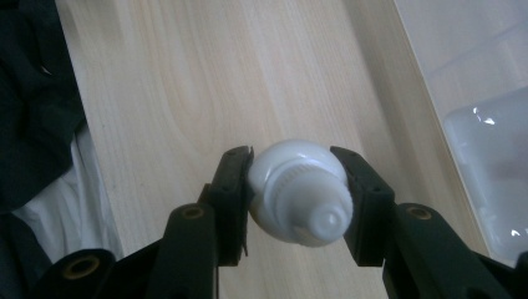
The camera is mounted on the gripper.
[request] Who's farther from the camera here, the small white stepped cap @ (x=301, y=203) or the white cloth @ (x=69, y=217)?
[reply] My answer is the white cloth.
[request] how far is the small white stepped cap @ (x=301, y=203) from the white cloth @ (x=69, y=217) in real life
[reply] Around 232 mm.
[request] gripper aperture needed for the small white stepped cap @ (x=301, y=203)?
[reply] Best guess: 28 mm.
